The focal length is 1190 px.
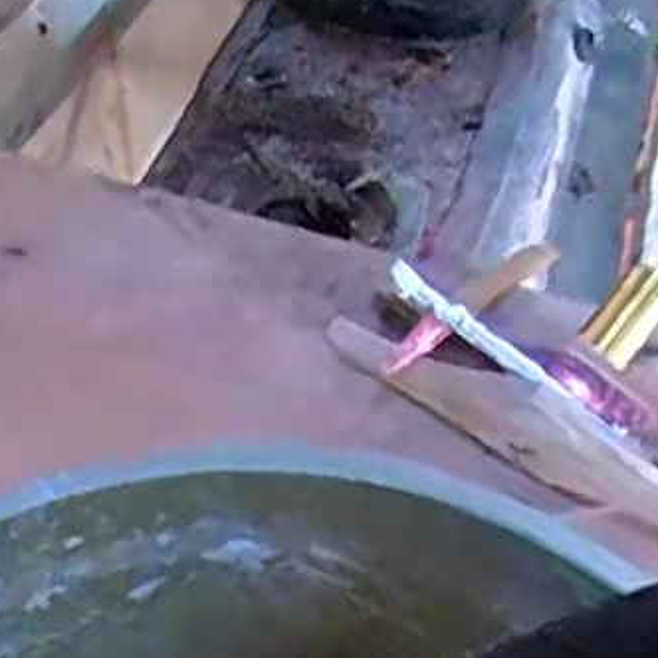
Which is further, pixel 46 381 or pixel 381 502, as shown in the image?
pixel 46 381

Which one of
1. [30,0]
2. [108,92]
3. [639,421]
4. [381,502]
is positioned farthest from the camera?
[108,92]

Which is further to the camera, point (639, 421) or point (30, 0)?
point (30, 0)

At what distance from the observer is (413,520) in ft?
1.58

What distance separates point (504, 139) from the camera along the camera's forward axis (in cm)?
111.7

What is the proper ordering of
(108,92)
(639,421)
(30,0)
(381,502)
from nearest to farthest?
1. (381,502)
2. (639,421)
3. (30,0)
4. (108,92)

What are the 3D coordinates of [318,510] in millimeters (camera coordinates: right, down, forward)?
(-4, 73, 487)

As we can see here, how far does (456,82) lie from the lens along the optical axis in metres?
1.13

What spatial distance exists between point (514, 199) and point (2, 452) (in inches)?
22.57

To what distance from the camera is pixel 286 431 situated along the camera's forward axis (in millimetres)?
711

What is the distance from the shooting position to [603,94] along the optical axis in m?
1.28

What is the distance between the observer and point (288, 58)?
44.90 inches

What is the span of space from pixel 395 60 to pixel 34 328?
542 millimetres

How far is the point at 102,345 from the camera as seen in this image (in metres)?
0.73

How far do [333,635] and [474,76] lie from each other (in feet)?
2.38

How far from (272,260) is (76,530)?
0.32m

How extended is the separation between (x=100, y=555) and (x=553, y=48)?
0.86m

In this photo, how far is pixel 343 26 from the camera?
1.13m

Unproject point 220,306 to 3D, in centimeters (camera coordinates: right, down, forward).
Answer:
(-6.8, -1.5, 74.8)

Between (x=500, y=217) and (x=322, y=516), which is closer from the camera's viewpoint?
(x=322, y=516)

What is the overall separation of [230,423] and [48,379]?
113 millimetres

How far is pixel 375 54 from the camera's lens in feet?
3.73

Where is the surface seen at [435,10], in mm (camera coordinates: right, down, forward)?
(100, -300, 1101)
